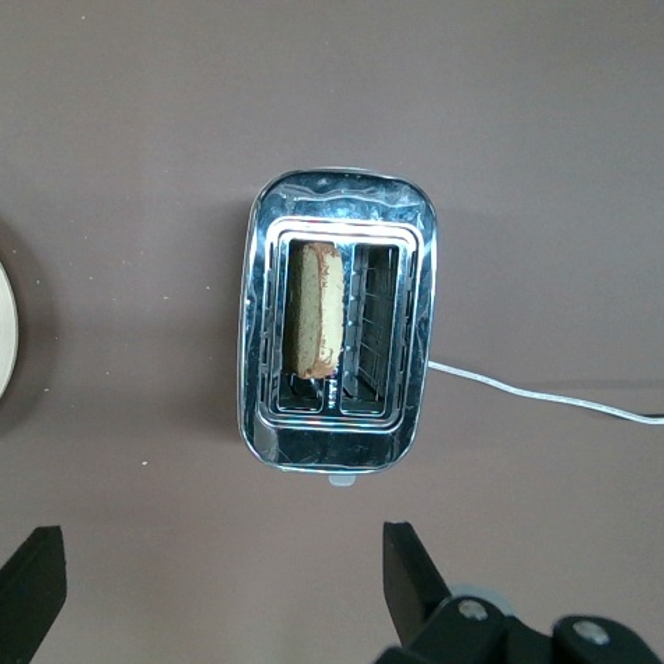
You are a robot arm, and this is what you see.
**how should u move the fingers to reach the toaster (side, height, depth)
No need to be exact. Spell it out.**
Fifteen centimetres to the right, three centimetres up and twenty-eight centimetres forward

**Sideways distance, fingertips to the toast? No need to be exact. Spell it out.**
Five centimetres to the right

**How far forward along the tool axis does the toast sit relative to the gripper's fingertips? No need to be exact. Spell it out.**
Twenty-five centimetres

